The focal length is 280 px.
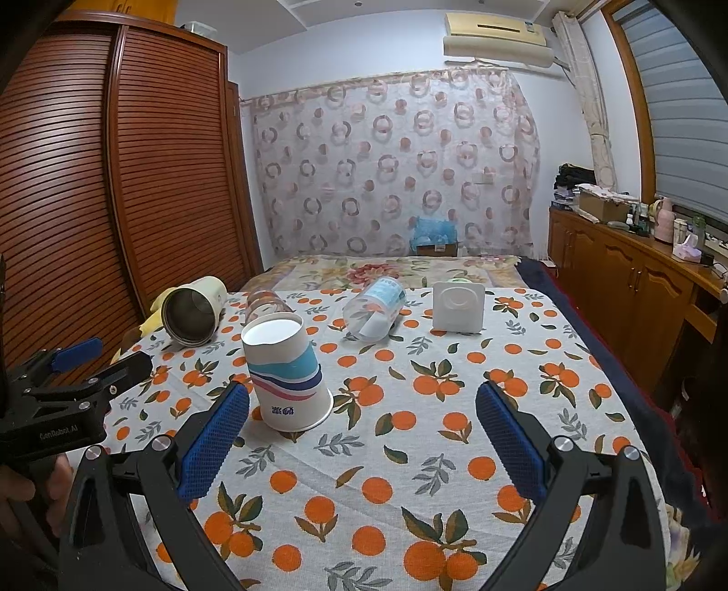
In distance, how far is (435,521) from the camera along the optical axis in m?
0.134

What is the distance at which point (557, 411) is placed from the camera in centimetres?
19.2

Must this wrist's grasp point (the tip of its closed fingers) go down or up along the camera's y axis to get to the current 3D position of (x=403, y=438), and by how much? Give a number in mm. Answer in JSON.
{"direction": "down", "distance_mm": 67}

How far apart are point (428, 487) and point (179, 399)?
273mm

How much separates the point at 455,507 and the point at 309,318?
326 millimetres

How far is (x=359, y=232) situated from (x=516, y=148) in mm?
1470

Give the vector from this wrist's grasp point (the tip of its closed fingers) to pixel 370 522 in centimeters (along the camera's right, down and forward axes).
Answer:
(0.4, 10.1, 1.1)

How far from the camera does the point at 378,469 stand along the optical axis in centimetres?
17.9

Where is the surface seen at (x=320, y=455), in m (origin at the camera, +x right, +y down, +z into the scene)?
(-0.033, 0.116, 0.196)

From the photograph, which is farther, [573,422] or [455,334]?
[455,334]

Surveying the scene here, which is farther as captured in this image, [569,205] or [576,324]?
[569,205]

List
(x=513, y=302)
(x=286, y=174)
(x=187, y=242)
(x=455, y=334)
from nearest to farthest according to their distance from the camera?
(x=455, y=334), (x=513, y=302), (x=187, y=242), (x=286, y=174)

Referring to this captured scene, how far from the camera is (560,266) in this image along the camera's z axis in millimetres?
1730

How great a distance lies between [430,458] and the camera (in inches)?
7.18

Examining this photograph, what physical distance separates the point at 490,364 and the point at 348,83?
2345 millimetres

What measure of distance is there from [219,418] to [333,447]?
0.144 meters

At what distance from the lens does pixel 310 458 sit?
19.3cm

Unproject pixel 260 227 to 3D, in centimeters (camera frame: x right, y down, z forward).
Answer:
(-91.5, -71.3, 233.0)

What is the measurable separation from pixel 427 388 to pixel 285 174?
7.718 ft

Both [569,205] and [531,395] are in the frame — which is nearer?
[531,395]

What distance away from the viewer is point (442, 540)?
0.121 metres

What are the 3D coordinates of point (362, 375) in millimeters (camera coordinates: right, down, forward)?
(0, 70, 282)

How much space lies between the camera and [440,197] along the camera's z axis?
6.594 ft

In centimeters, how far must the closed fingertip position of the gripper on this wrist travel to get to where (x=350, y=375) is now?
15.9

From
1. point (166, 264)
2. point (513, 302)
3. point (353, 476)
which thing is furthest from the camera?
point (166, 264)

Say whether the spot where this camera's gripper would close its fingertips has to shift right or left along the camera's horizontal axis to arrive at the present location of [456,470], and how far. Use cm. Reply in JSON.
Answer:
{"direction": "right", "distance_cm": 6.6}

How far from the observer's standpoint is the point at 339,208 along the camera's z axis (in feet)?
7.207
